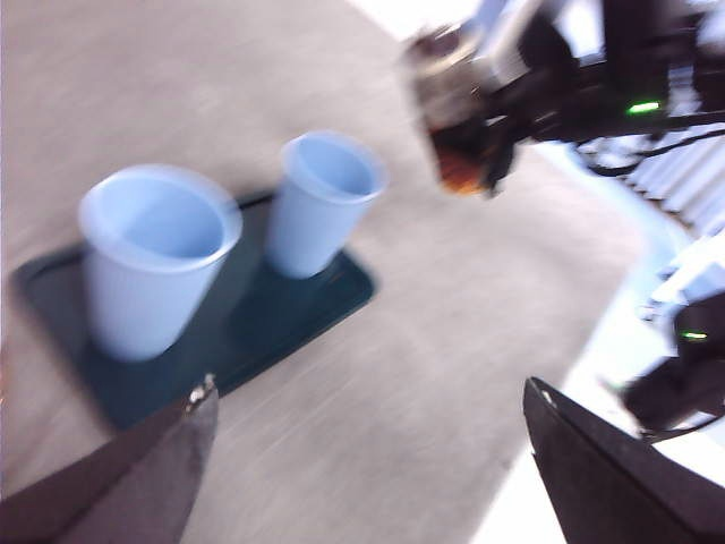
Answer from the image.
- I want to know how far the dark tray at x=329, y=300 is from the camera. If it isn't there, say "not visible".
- 0.488m.
